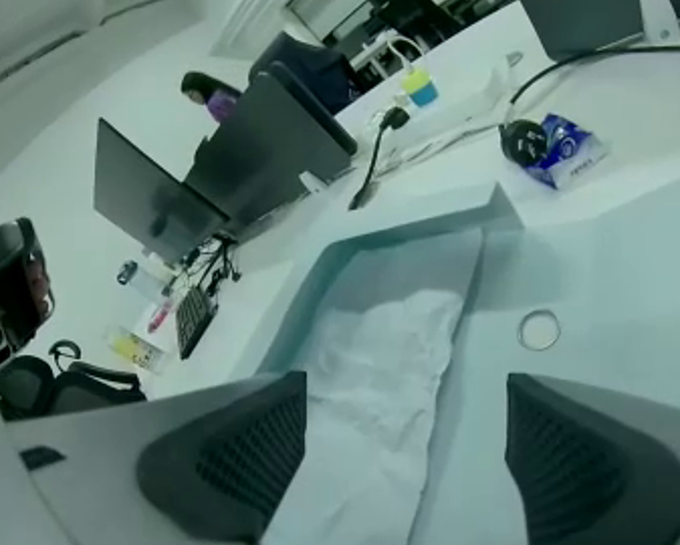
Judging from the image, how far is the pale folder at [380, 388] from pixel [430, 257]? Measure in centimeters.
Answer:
approx. 12.4 centimeters
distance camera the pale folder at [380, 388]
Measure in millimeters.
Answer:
approx. 240 millimeters
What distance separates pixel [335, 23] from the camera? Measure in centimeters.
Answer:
approx. 307.1 centimeters
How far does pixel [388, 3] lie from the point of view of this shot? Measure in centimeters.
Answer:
approx. 176.6 centimeters
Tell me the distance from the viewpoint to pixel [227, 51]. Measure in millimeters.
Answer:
approx. 3397 millimeters
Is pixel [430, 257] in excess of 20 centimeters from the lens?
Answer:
yes
